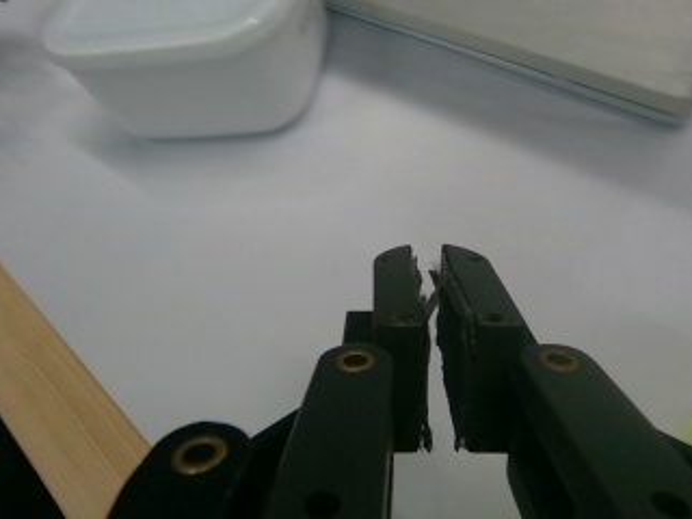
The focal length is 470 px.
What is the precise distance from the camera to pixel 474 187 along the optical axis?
212 mm

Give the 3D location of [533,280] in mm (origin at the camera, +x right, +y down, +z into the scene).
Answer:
(75, 8, 183)

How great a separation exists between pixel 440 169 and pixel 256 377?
0.409 feet

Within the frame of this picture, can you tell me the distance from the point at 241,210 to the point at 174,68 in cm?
7.1

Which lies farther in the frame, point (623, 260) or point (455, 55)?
point (455, 55)

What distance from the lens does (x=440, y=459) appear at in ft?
0.531

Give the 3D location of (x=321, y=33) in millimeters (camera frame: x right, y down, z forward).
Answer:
(-14, -129, 270)

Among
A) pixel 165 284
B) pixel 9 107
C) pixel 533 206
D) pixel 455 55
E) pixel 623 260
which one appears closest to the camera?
pixel 623 260

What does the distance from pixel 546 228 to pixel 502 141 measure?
0.053 metres

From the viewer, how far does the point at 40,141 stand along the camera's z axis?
11.99 inches

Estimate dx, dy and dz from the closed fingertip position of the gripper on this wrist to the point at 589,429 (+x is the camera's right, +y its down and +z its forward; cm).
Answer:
(1.0, 1.4, -5.8)

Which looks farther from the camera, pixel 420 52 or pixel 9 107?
pixel 9 107

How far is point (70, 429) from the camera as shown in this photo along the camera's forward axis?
0.707 feet

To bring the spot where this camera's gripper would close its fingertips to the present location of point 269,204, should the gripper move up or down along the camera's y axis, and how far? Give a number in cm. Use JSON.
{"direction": "up", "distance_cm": 3.4}

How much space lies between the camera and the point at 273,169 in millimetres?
248

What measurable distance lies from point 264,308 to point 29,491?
0.140 m

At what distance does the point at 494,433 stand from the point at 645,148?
0.183 metres

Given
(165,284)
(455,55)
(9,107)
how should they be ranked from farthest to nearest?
(9,107) → (455,55) → (165,284)

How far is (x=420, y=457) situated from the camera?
0.538ft

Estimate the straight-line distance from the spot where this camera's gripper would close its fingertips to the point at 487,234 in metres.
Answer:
0.098

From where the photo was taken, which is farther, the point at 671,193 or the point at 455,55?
the point at 455,55

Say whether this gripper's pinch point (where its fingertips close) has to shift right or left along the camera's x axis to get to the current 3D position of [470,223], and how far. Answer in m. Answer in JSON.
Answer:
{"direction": "right", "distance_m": 0.036}

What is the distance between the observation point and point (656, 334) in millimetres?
162

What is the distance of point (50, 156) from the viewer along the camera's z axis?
11.61 inches

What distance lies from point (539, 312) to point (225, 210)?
0.512ft

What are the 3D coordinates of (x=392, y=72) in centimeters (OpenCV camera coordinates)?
(2.7, -10.6, 26.3)

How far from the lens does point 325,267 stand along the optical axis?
211 millimetres
